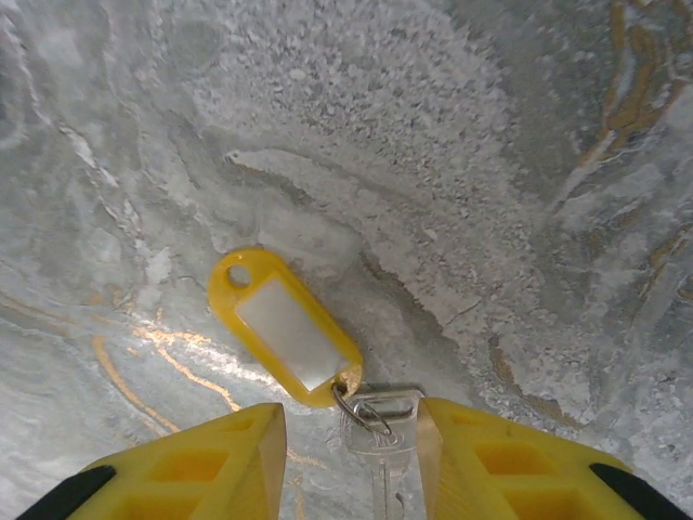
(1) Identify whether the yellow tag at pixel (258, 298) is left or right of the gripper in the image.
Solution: left
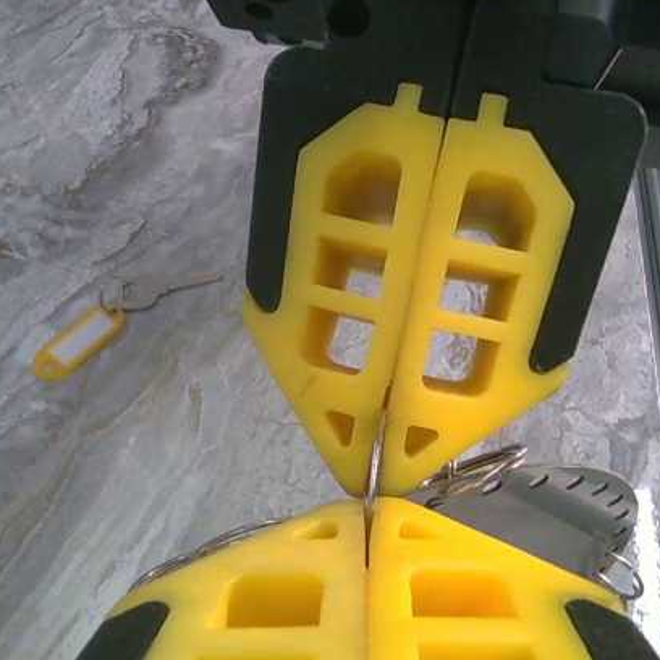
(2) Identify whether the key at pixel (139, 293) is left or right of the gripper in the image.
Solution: left
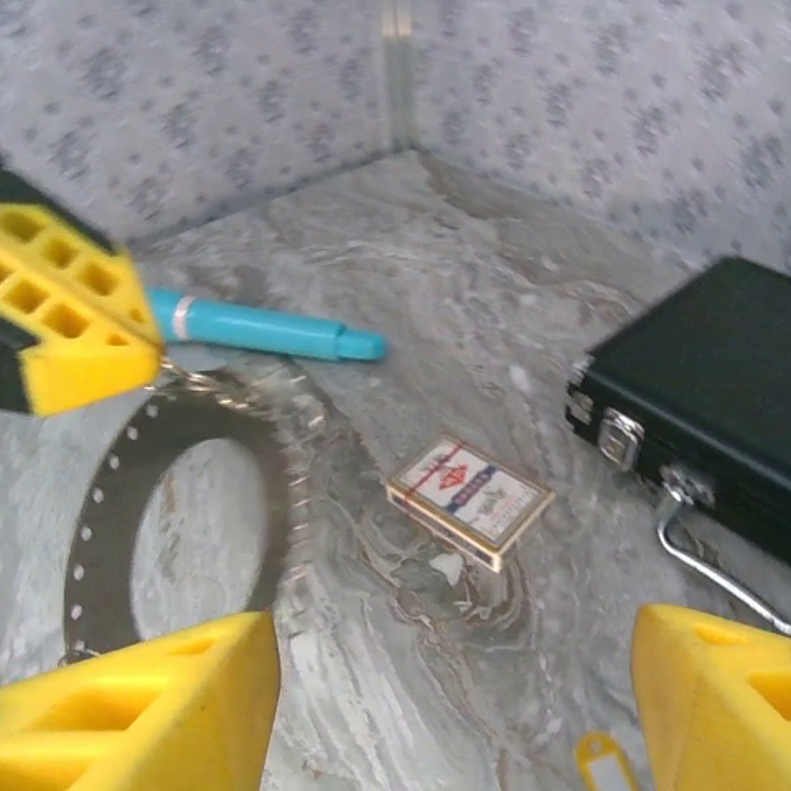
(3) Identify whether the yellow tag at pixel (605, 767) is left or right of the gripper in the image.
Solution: right
